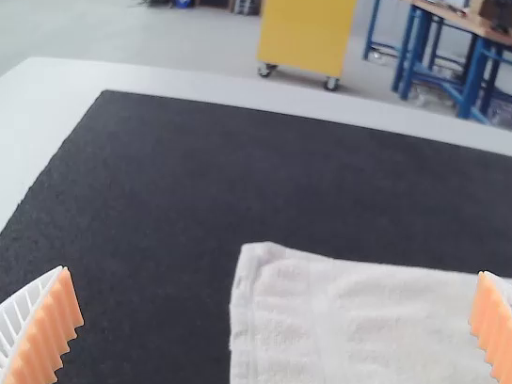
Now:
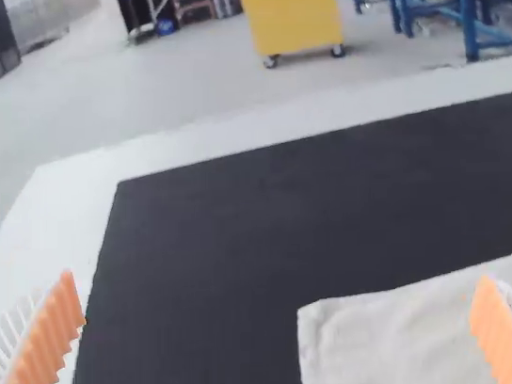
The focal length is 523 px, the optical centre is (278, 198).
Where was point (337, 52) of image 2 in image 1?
[330, 86]
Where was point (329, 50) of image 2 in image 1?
[324, 82]
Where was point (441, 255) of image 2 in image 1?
[394, 251]
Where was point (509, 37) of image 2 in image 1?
hidden
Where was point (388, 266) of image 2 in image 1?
[341, 241]
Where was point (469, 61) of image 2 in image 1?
hidden
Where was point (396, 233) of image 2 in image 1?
[356, 218]
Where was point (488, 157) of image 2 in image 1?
[459, 194]
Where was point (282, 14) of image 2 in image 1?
[296, 29]
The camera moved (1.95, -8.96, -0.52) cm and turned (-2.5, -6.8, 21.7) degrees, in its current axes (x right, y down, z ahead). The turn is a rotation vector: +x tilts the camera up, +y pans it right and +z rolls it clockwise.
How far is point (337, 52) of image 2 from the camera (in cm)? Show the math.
In image 1: (330, 86)
Lens distortion: too large to triangulate
Depth ≈ 350.1 cm
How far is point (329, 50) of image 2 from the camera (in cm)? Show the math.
In image 1: (324, 82)
Lens distortion: too large to triangulate
Depth ≈ 364.5 cm
